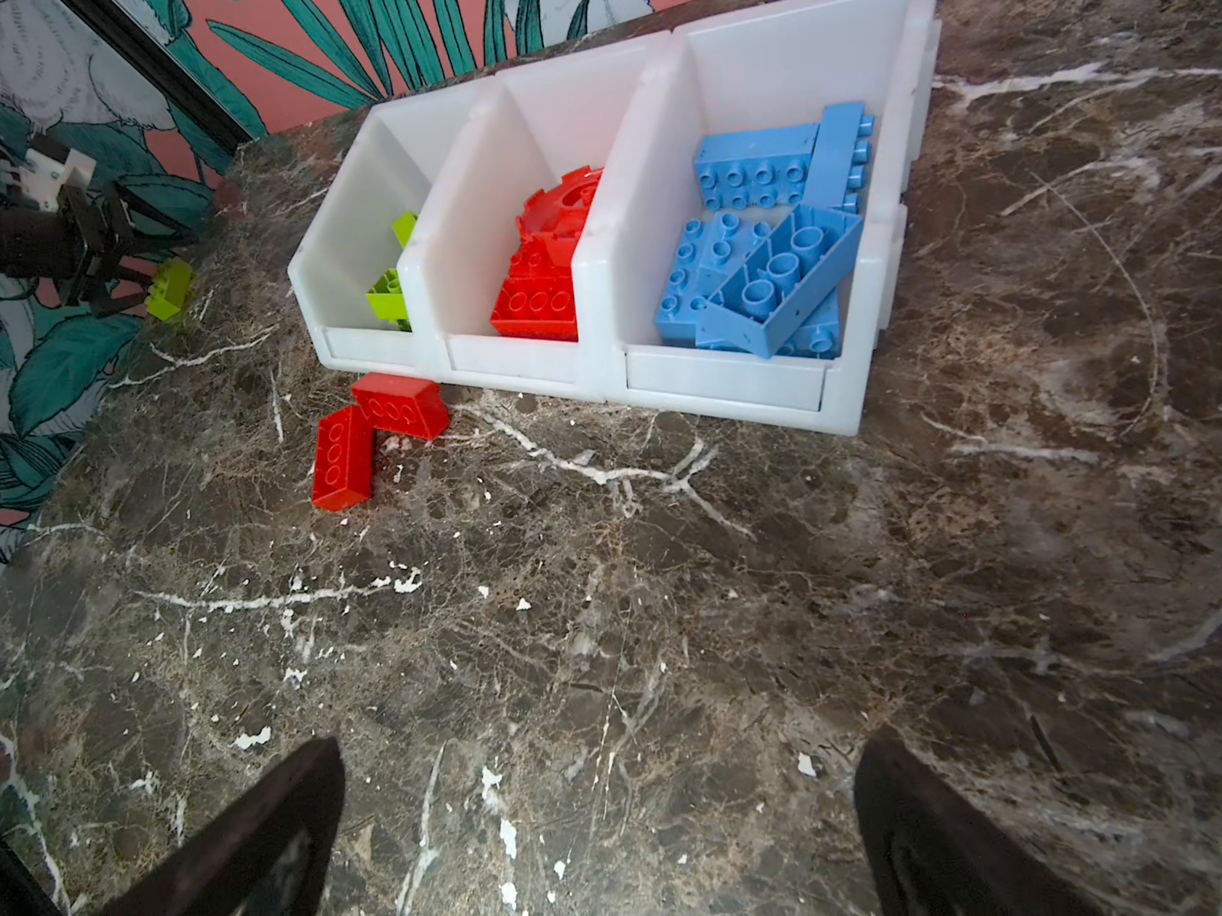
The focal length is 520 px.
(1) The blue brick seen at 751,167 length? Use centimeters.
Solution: 6.1 cm
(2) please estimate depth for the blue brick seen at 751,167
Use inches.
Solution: 11.1 in
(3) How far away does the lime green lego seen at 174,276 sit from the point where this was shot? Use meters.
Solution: 0.601 m
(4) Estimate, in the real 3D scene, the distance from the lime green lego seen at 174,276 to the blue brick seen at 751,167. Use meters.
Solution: 0.662 m
